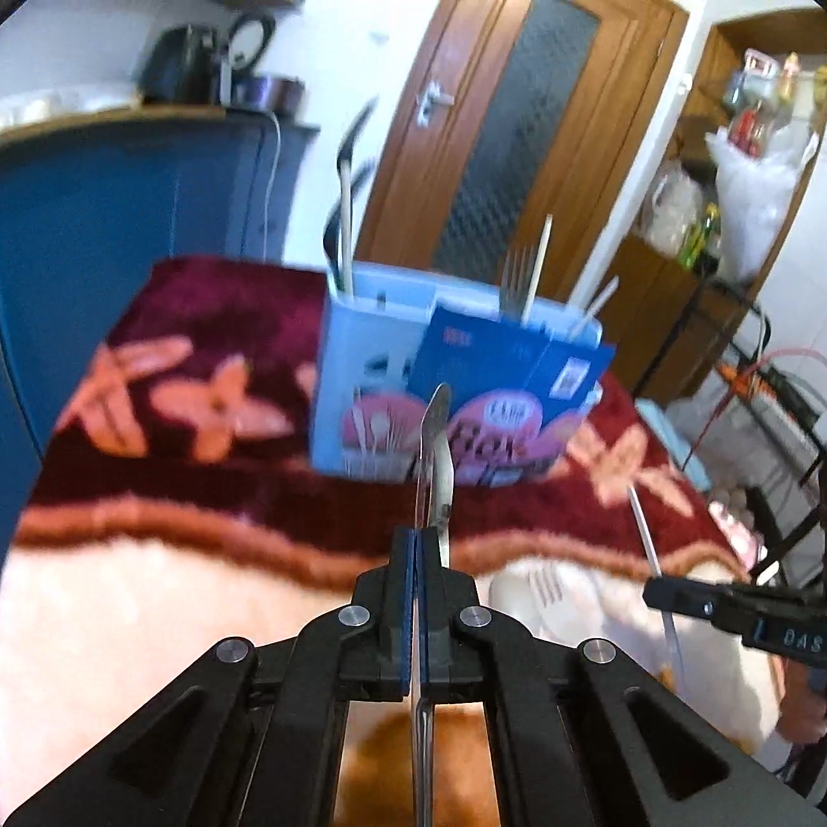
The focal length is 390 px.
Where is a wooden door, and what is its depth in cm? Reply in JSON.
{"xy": [523, 128], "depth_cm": 102.6}
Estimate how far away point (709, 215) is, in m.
0.784
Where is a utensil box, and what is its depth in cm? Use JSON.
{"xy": [363, 388], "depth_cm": 19.8}
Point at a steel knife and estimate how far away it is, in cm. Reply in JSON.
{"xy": [436, 445], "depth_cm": 13.4}
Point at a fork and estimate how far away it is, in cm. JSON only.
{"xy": [513, 280], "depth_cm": 23.6}
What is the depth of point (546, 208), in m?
1.220
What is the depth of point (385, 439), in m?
0.218
